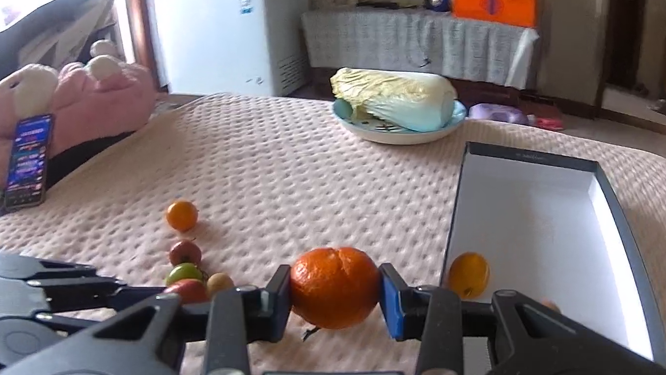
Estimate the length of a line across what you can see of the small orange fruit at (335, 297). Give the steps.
Actual span ≈ 3.0 cm
Edge pixels: (334, 249), (336, 329)
Apparent span = √((336 − 334)² + (329 − 249)²) = 80 px
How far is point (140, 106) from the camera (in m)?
0.565
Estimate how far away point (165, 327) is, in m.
0.070
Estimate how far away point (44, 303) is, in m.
0.138
